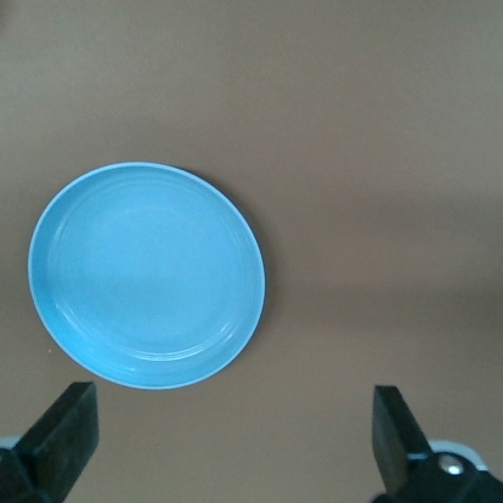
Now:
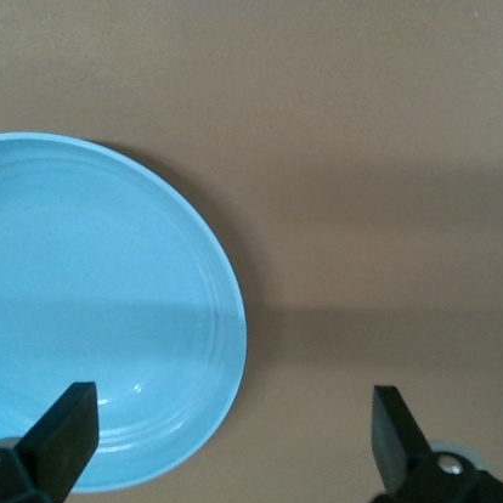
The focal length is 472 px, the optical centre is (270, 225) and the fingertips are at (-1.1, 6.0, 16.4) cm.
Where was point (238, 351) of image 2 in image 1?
[257, 306]
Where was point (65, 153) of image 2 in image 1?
[157, 174]
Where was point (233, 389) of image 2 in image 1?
[254, 328]
